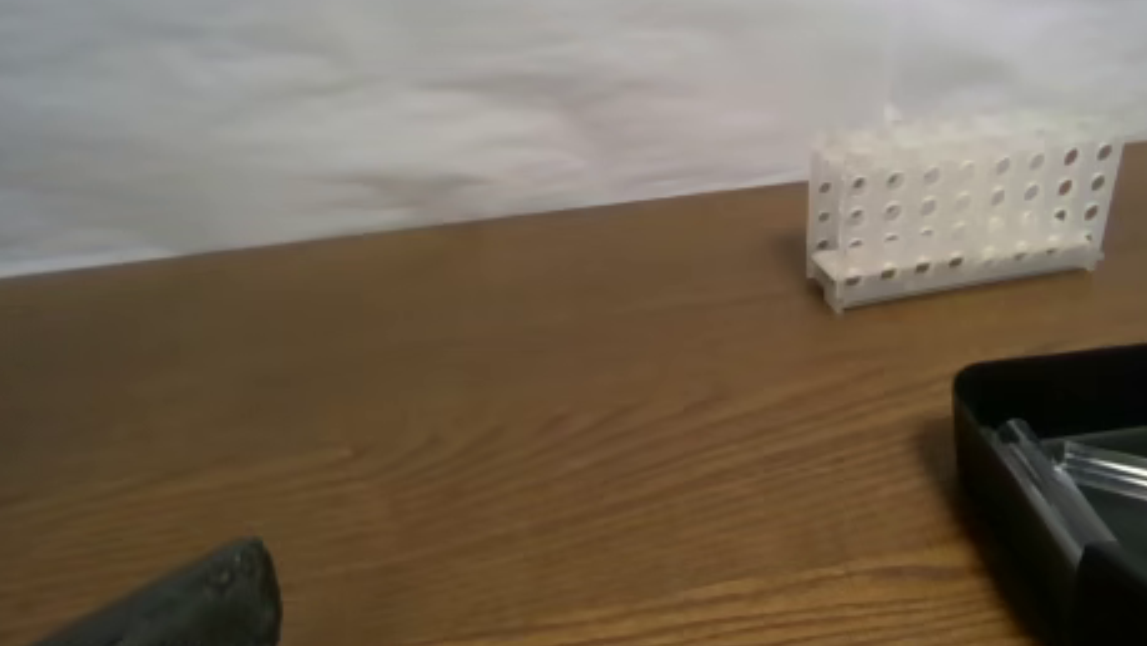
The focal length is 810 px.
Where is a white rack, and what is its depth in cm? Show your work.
Location: (960, 204)
Endpoints: (809, 226), (1116, 176)
Size in pixels = sqrt((1116 - 809)**2 + (226 - 176)**2) = 311 px
True size ~ 18.6 cm
Distance = focal length * true size / size in pixels = 810 * 18.6 / 311 = 48.4 cm
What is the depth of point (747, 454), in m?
0.38
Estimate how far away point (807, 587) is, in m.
0.31
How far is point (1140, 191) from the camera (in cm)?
60.6
